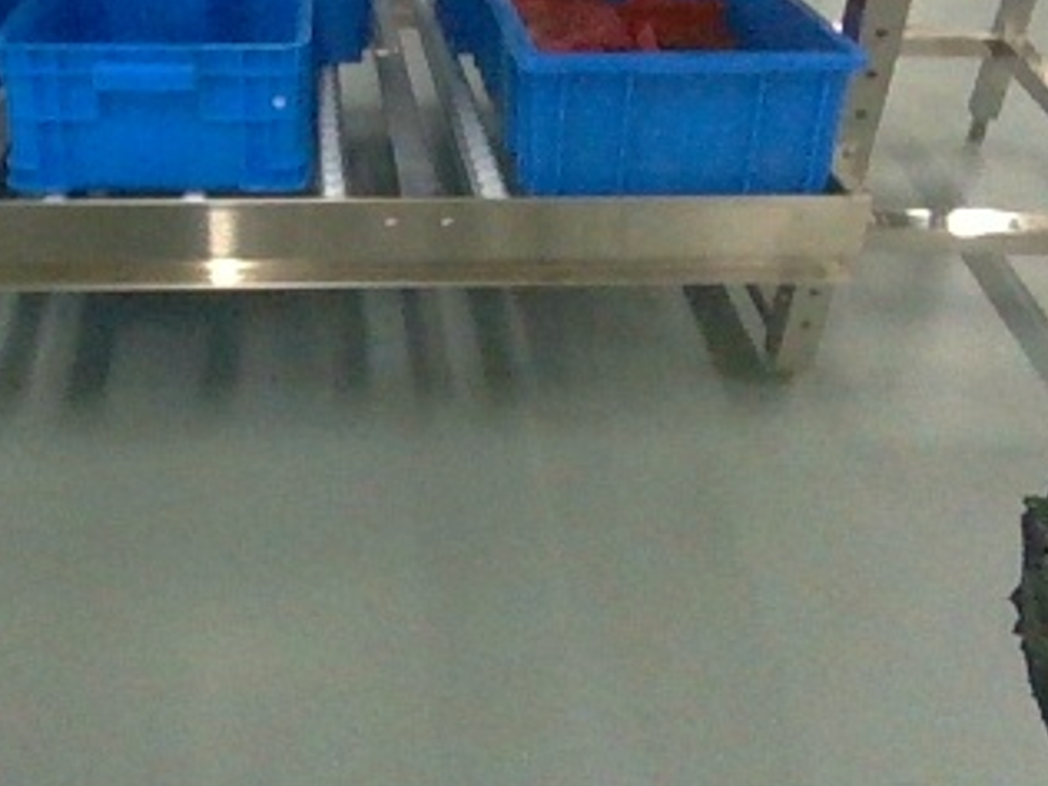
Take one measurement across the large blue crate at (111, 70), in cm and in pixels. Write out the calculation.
Actual size ≈ 31.0 cm
Opposite edges: (1, 72), (313, 68)
Size in pixels = sqrt((313 - 1)^2 + (72 - 68)^2) = 312 px
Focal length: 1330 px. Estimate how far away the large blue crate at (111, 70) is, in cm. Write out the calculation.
Depth = focal length * actual size / size in pixels = 1330 * 31.0 / 312 = 132.1 cm
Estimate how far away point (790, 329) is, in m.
1.633
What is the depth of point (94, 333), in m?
1.744
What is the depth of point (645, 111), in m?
1.331
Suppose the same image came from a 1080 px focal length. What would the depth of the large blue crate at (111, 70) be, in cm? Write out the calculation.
Depth = focal length * actual size / size in pixels = 1080 * 31.0 / 312 = 107.3 cm
